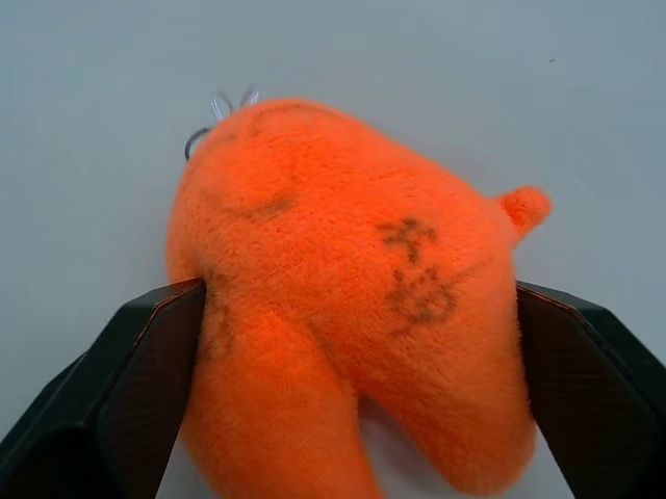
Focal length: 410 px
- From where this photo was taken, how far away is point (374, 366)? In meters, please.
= 0.078
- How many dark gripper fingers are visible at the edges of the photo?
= Two dark gripper fingers are visible.
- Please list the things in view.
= Orange plush toy, metal ring, two dark gripper fingers, pale grey surface.
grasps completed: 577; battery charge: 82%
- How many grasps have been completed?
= A total of 577 grasps have been completed.
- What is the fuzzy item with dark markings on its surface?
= It is an orange plush toy.
